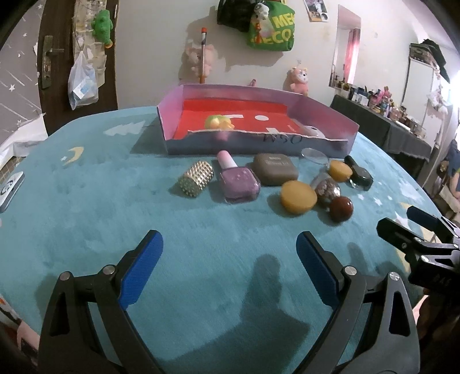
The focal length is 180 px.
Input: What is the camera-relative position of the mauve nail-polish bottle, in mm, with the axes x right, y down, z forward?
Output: (11, 1, 166)
